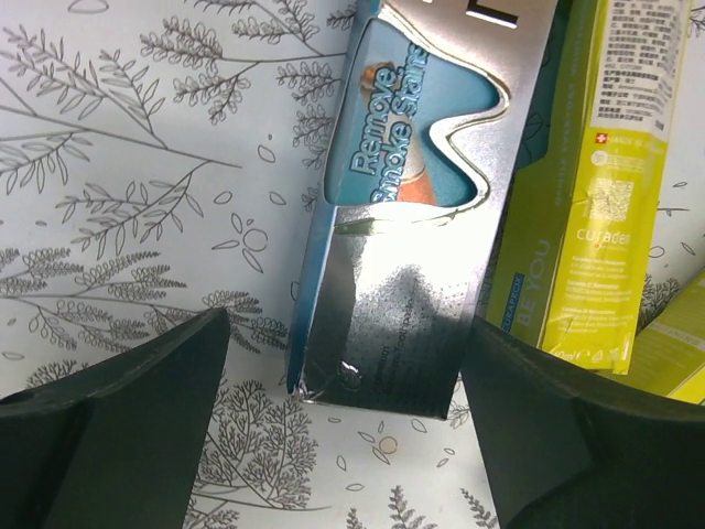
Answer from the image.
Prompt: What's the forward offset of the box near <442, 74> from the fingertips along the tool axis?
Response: 1.2 inches.

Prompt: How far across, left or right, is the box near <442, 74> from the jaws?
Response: 1.1 inches right.

